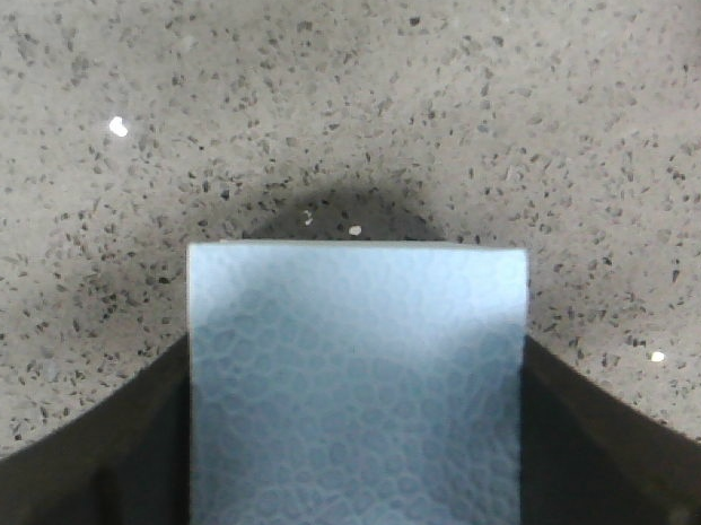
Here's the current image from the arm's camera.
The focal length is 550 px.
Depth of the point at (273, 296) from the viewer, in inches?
About 3.7 in.
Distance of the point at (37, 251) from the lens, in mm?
About 152 mm.
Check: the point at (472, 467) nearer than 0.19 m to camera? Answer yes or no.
Yes.
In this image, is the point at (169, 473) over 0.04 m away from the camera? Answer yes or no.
Yes.
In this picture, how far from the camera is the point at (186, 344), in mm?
About 104 mm.
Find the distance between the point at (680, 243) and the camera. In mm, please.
About 160 mm.
